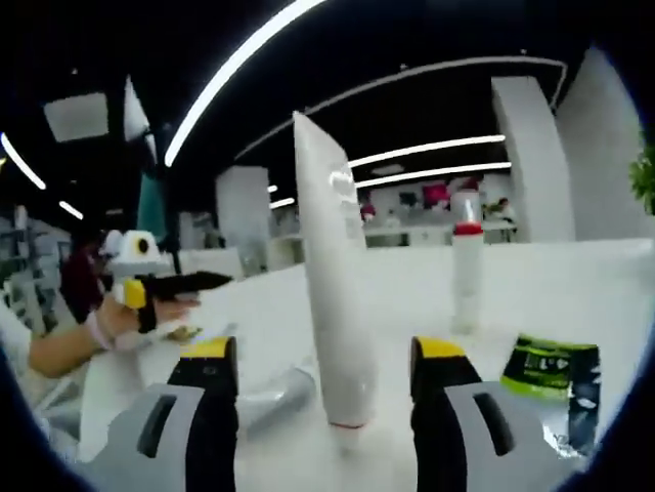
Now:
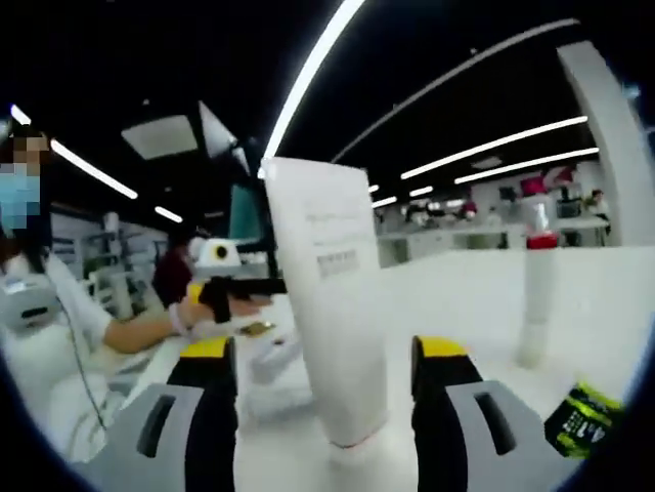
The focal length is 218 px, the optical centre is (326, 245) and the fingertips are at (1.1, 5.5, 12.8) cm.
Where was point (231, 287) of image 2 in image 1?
[155, 287]
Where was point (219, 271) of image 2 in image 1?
[141, 268]
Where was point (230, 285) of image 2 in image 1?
[154, 285]
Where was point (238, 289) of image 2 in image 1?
[162, 290]
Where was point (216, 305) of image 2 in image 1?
[142, 310]
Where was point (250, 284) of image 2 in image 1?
[175, 282]
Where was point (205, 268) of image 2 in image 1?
[127, 264]
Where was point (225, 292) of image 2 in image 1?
[151, 293]
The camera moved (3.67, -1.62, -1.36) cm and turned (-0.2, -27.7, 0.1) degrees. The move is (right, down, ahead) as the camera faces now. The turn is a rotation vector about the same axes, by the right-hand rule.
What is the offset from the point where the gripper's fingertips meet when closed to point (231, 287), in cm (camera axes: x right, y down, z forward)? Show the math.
In image 1: (155, 287)
Lens distortion: too large to triangulate
Depth by eye: about 29.8 cm
Right of the camera: about -14.0 cm
Down from the camera: about 6.2 cm
Offset = (right, down, depth) - fingertips = (-14.0, 6.2, 29.8) - (1.1, 5.5, 12.8) = (-15.1, 0.7, 17.0) cm
Between the fingers? no
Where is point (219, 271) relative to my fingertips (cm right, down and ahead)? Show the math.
In image 1: (141, 268)
Lens distortion: too large to triangulate
Depth by eye: about 29.4 cm
Right of the camera: about -15.8 cm
Down from the camera: about 3.8 cm
Offset = (right, down, depth) - fingertips = (-15.8, 3.8, 29.4) - (1.1, 5.5, 12.8) = (-16.9, -1.7, 16.6) cm
Between the fingers? no
